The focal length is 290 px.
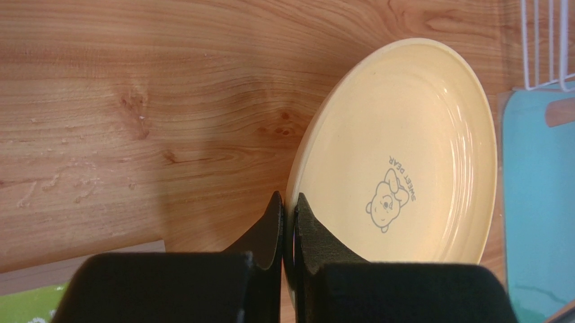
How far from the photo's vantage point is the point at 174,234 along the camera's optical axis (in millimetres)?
176

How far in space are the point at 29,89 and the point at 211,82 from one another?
89mm

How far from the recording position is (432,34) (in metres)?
0.25

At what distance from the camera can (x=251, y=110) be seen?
0.19 meters

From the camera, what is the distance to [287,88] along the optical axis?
0.654 ft

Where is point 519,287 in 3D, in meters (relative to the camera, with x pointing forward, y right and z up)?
(0.347, 0.275, -0.149)

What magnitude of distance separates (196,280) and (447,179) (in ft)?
0.73

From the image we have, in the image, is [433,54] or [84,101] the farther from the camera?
[433,54]

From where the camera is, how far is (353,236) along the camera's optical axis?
0.585 ft

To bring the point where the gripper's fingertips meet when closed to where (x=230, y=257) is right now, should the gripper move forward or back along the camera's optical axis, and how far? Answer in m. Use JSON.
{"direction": "back", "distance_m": 0.115}

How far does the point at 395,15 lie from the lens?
23.4 cm

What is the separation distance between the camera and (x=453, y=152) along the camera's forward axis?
0.695 ft

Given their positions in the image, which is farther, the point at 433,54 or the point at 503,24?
the point at 503,24

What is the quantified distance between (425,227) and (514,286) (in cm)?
23.6

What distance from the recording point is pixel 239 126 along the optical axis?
0.19 m

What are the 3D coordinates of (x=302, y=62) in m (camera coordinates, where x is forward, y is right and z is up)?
(0.203, 0.008, 0.071)

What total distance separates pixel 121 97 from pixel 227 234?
4.01 inches

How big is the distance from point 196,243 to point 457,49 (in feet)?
0.92

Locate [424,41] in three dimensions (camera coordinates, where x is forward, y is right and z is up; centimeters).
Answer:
(16.2, 7.4, 6.9)

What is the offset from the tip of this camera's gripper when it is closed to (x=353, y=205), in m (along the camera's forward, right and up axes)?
(0.027, 0.038, -0.006)

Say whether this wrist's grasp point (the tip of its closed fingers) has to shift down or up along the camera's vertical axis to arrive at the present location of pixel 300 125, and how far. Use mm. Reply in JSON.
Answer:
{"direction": "up", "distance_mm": 46}

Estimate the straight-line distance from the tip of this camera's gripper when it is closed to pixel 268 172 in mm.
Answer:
53

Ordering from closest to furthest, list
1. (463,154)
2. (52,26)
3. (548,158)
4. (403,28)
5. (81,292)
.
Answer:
(81,292), (52,26), (463,154), (403,28), (548,158)

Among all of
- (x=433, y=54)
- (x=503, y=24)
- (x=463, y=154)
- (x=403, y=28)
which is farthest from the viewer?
(x=503, y=24)

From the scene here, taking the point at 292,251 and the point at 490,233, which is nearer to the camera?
the point at 292,251

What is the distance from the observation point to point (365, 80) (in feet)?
0.53

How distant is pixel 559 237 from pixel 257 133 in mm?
437
